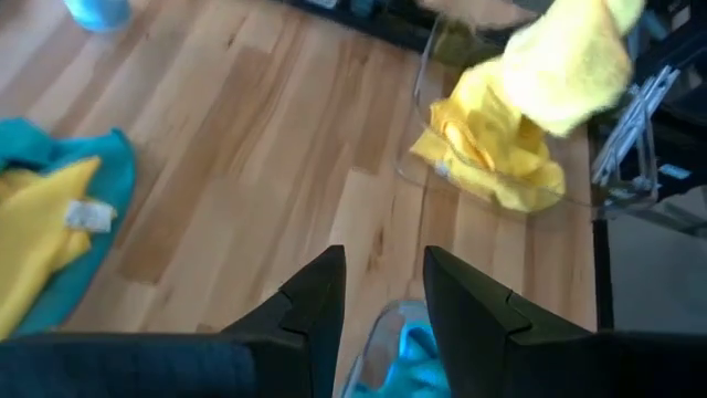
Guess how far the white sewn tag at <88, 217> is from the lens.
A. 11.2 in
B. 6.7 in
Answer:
A
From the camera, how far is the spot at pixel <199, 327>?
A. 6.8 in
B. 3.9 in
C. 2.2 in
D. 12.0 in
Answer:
D
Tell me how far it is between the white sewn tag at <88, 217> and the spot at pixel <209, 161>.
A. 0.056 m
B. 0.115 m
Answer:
B
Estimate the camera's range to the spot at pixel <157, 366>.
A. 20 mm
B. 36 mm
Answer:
B
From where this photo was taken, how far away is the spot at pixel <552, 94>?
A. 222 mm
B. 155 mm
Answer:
A
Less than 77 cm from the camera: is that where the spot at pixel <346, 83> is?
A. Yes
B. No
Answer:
A
